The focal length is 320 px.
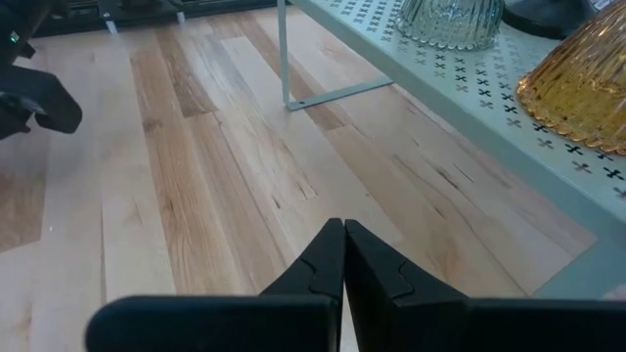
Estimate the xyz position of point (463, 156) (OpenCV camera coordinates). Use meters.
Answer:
(0.153, -0.022, 0.325)

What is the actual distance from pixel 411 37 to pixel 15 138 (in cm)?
38.3

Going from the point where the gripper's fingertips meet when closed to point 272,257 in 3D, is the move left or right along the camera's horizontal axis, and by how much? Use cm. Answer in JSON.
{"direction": "left", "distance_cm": 4.1}

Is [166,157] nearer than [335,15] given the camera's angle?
No

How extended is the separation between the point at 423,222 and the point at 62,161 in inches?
13.17

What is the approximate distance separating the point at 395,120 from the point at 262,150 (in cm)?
15.5

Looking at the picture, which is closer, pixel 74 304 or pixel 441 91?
pixel 441 91

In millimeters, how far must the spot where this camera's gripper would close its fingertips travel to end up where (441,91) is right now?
96

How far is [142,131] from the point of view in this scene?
0.334 meters

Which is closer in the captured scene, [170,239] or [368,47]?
[368,47]

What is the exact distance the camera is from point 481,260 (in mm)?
244

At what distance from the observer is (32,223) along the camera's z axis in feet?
0.823

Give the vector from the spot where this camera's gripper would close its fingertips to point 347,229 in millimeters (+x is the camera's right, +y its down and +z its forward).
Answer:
(0, -3, -15)

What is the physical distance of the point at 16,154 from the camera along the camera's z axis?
303 millimetres

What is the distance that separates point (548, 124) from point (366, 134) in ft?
0.696

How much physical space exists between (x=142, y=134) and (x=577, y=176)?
351 mm

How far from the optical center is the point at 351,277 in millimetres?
87

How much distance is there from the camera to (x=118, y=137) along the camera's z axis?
0.326 m

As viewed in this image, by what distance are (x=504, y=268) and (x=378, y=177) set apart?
0.124 meters

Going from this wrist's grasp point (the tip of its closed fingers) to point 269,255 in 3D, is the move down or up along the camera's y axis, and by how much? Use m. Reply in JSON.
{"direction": "down", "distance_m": 0.040}

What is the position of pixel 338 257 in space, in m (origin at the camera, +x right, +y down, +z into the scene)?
(0.006, 0.019, 0.076)

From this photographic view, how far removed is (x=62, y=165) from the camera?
0.296 meters

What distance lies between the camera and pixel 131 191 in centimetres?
27.8

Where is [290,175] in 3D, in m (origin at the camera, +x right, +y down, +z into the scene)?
(-0.021, -0.003, 0.298)

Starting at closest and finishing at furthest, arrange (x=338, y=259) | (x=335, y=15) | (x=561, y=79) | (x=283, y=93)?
(x=338, y=259)
(x=561, y=79)
(x=335, y=15)
(x=283, y=93)

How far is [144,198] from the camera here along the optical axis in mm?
273

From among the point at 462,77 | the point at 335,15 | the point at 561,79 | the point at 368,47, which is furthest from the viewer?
the point at 335,15
